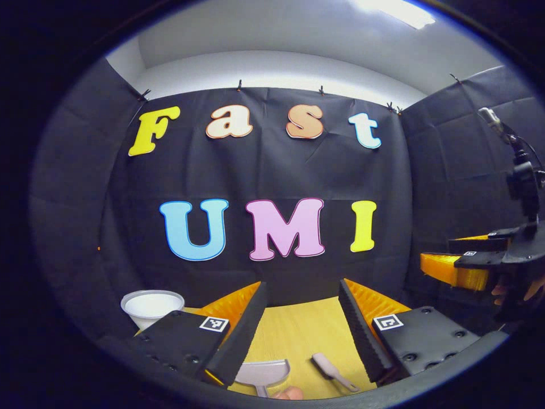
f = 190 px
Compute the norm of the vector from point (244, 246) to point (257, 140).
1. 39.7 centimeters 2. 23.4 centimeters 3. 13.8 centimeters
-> 1
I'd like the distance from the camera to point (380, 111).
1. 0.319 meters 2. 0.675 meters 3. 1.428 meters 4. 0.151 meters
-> 2
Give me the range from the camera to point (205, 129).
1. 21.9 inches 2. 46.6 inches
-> 1
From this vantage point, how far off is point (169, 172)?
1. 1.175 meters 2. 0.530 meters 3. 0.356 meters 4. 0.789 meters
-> 2
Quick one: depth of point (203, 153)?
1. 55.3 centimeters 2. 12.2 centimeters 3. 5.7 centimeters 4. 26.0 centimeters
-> 1
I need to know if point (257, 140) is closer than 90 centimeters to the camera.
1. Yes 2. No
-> 1
